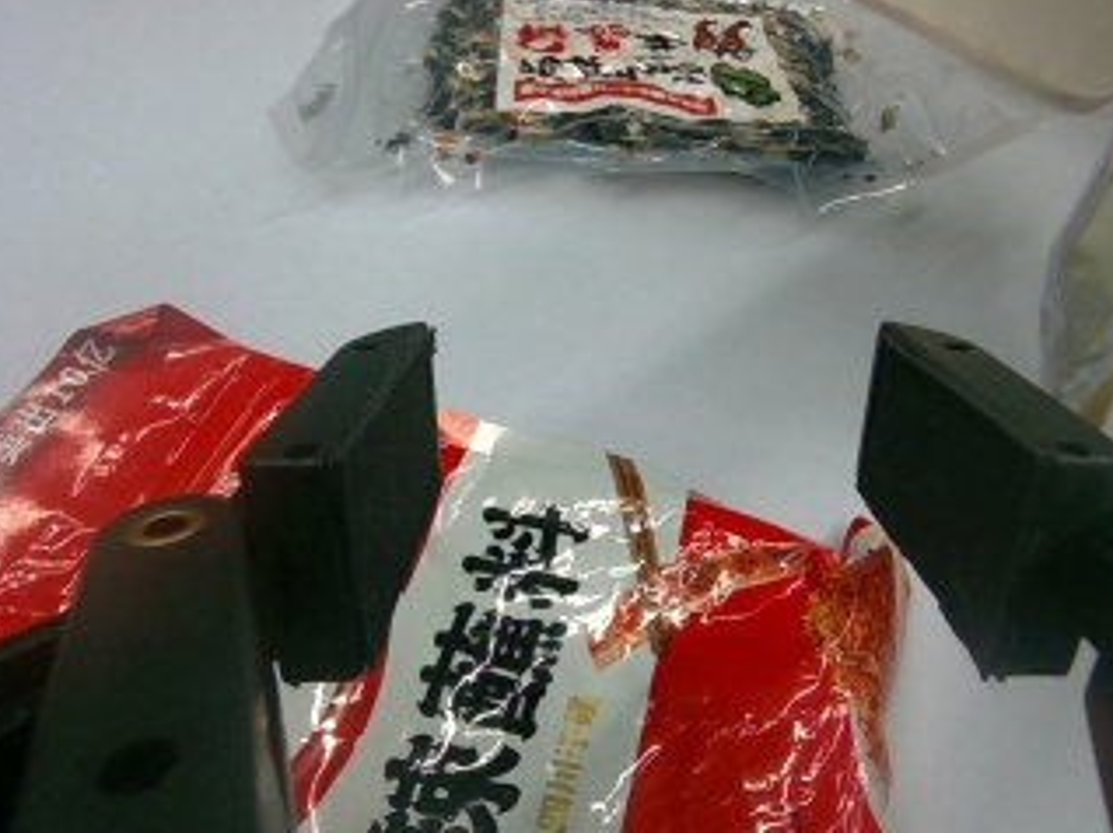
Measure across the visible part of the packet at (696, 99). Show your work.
Real span ≈ 30.8 cm
Edge pixels: (281, 99), (978, 99)
Span in pixels = 978 − 281 = 697 px
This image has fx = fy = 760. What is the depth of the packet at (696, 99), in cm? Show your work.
Distance = focal length × real span ÷ span in pixels = 760 × 30.8 ÷ 697 = 33.6 cm
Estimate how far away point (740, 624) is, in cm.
16.0
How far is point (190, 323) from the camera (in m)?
0.20
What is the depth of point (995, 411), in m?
0.08
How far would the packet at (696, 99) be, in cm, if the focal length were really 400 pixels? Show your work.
Distance = focal length × real span ÷ span in pixels = 400 × 30.8 ÷ 697 = 17.7 cm
